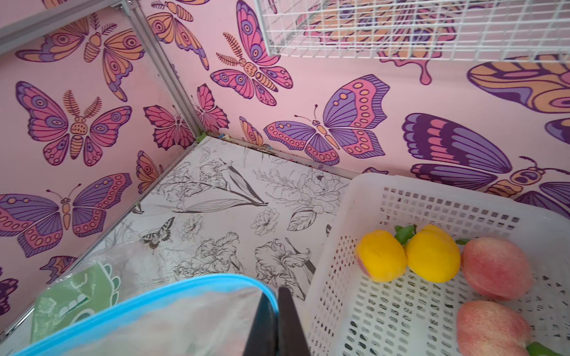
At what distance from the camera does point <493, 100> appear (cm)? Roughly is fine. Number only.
32

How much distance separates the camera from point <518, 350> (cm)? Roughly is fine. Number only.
26

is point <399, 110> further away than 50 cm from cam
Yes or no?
no

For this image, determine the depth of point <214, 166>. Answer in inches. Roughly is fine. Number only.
25

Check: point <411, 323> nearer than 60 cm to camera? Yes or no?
yes

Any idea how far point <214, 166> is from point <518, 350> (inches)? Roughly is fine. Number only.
24

